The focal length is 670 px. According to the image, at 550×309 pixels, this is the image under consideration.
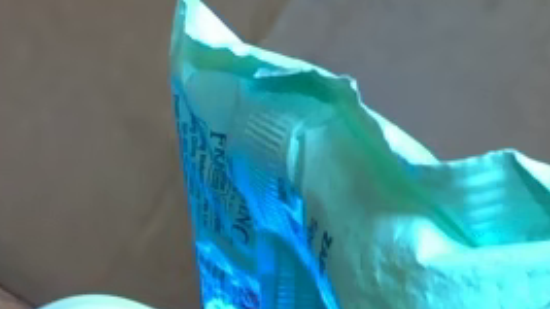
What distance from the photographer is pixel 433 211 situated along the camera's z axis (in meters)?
0.073

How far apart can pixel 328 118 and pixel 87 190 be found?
0.609 ft

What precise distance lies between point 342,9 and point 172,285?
123 mm

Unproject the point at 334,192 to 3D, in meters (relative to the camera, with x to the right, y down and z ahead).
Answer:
(0.007, 0.004, 0.080)

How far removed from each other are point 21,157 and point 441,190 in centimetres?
21.4

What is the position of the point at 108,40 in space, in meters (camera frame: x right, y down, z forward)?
(-0.053, -0.038, 0.227)

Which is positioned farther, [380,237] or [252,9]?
[252,9]

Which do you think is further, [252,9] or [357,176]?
[252,9]

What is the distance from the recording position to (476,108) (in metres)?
0.194

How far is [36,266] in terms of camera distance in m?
0.274

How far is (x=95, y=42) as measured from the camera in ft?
0.752

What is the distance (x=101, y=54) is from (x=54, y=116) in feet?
0.103

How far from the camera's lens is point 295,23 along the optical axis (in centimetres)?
20.2

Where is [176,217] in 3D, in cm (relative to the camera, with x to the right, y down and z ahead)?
(-3.3, 2.2, 24.5)

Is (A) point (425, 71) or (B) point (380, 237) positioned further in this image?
(A) point (425, 71)

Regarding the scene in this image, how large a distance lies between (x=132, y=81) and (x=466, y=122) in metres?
0.110

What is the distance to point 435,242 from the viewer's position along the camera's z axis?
0.071 meters

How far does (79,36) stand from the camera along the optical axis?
9.08 inches

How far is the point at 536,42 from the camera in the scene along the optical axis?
0.180 meters

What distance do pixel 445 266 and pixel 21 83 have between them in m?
0.208

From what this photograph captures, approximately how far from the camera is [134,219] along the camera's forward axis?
25.2 centimetres
